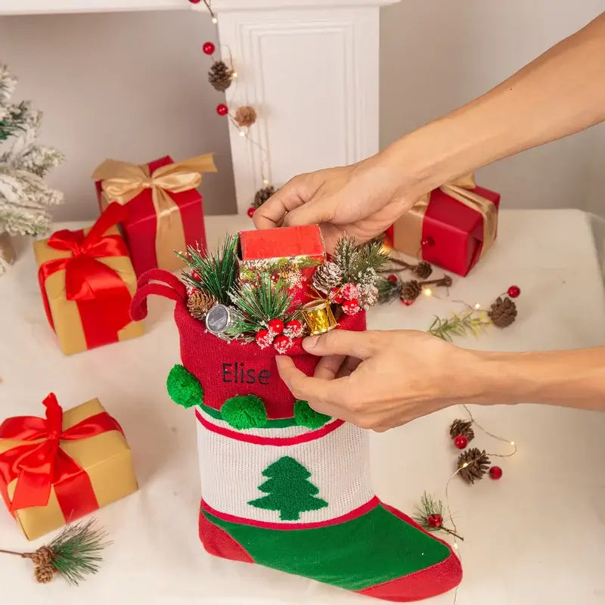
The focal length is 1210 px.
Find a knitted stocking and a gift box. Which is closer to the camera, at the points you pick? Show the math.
Knitted stocking: pixel (292, 473), depth: about 112.7 cm
Gift box: pixel (88, 283), depth: about 133.2 cm
Compare the depths: 112.7 < 133.2
Closer to the camera: knitted stocking
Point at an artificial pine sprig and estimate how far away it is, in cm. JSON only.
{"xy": [259, 306], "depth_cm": 104.9}
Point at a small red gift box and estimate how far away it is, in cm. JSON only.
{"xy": [157, 206], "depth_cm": 142.4}
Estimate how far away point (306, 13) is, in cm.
138.5
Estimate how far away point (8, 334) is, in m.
1.406
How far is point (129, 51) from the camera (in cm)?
156.3
